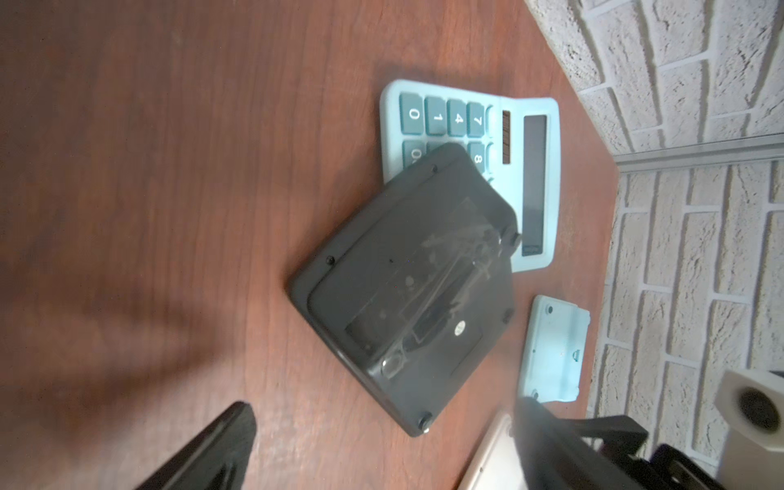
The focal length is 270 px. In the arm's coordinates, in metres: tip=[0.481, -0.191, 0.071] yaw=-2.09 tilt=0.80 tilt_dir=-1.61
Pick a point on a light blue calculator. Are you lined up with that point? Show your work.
Light blue calculator: at (507, 131)
Going straight down, the gripper lands at: (306, 347)
Gap right in the image ≈ 0.142 m
Gap up in the image ≈ 0.116 m
Image right, in the arm's axes = (cos(yaw), sin(yaw)) = (cos(-2.09), sin(-2.09)) = (-0.496, -0.868)
Image up, in the arm's axes = (-sin(yaw), cos(yaw)) = (0.868, -0.496)
Move = gap right × image right + gap up × image up = 0.142 × (-0.496, -0.868) + 0.116 × (0.868, -0.496) = (0.030, -0.181) m
Goal = tip + move = (0.481, -0.191) + (0.030, -0.181) = (0.511, -0.372) m
Distance to move = √(0.030² + (-0.181)²) = 0.183 m
Lined up (within 0.02 m)? 0.183 ≥ 0.02, so no
